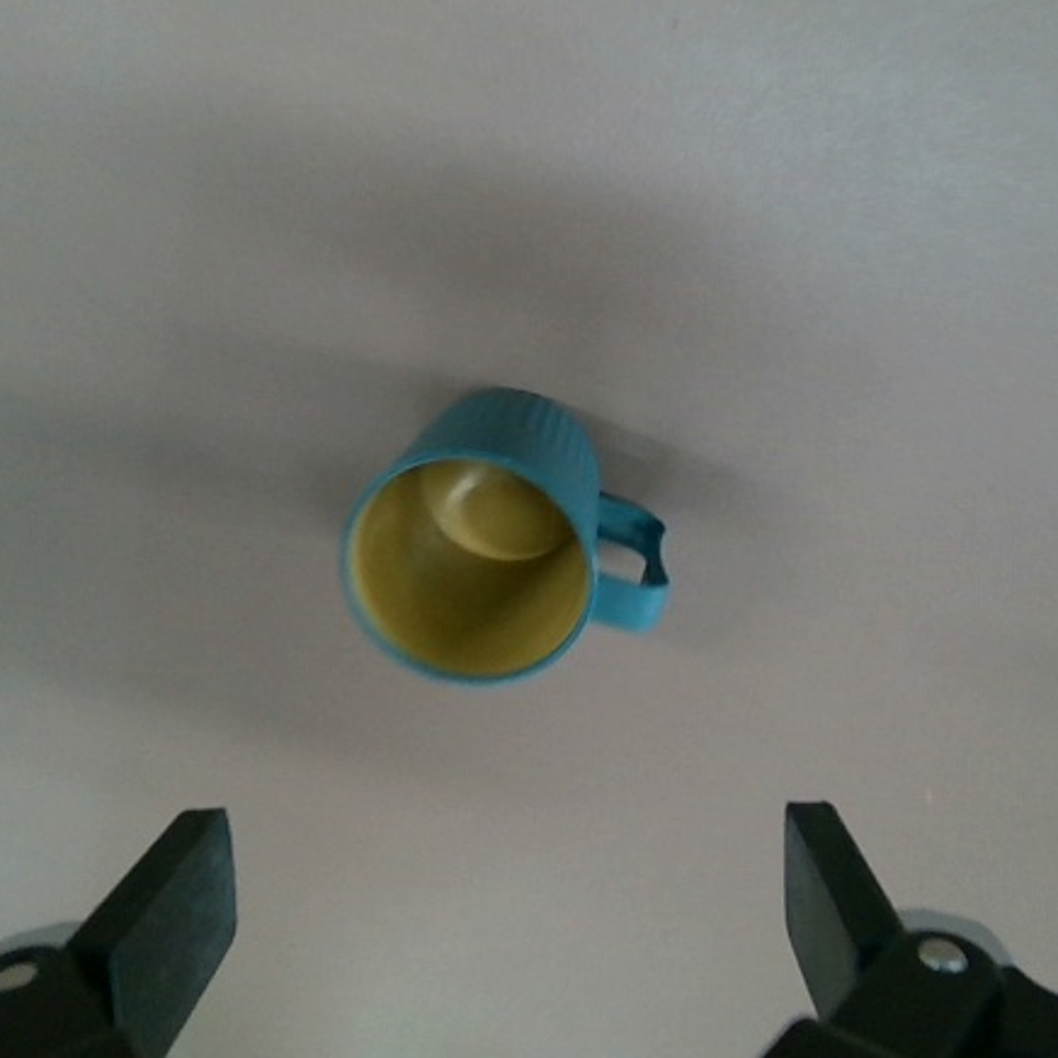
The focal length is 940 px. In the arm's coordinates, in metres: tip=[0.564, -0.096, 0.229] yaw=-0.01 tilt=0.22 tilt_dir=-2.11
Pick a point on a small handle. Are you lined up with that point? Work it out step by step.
Small handle: at (627, 607)
Where the gripper would land: (588, 509)
Gap right in the picture ≈ 0.013 m
Gap up in the picture ≈ -0.043 m
Picture right, in the arm's axes = (cos(yaw), sin(yaw)) = (cos(-0.01), sin(-0.01)) = (1.000, -0.010)
Picture up, in the arm's axes = (-sin(yaw), cos(yaw)) = (0.010, 1.000)
Move = gap right × picture right + gap up × picture up = 0.013 × (1.000, -0.010) + (-0.043) × (0.010, 1.000) = (0.013, -0.043) m
Goal = tip + move = (0.564, -0.096) + (0.013, -0.043) = (0.577, -0.139) m
Length of the move = √(0.013² + (-0.043)²) = 0.045 m
Lined up (within 0.02 m)? 0.045 ≥ 0.02, so no
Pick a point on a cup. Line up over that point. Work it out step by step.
Cup: at (471, 573)
Where the gripper would land: (588, 509)
Gap right in the picture ≈ -0.053 m
Gap up in the picture ≈ -0.047 m
Picture right, in the arm's axes = (cos(yaw), sin(yaw)) = (cos(-0.01), sin(-0.01)) = (1.000, -0.010)
Picture up, in the arm's axes = (-sin(yaw), cos(yaw)) = (0.010, 1.000)
Move = gap right × picture right + gap up × picture up = -0.053 × (1.000, -0.010) + (-0.047) × (0.010, 1.000) = (-0.053, -0.046) m
Goal = tip + move = (0.564, -0.096) + (-0.053, -0.046) = (0.511, -0.142) m
Length of the move = √((-0.053)² + (-0.046)²) = 0.070 m
Lined up already (within 0.02 m)? 0.070 ≥ 0.02, so no
